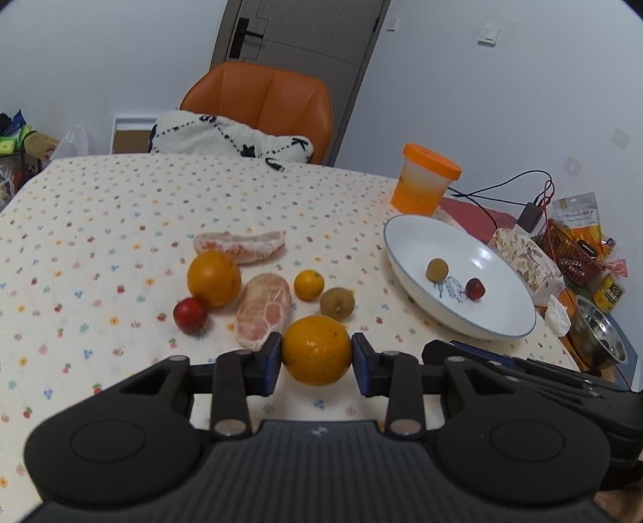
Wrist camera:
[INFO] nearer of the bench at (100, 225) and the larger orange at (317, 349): larger orange
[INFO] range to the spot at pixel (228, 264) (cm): 20.5
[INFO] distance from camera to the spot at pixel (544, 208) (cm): 58.1
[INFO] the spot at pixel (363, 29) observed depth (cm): 131.3
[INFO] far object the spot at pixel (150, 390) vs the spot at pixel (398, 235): spot at pixel (398, 235)
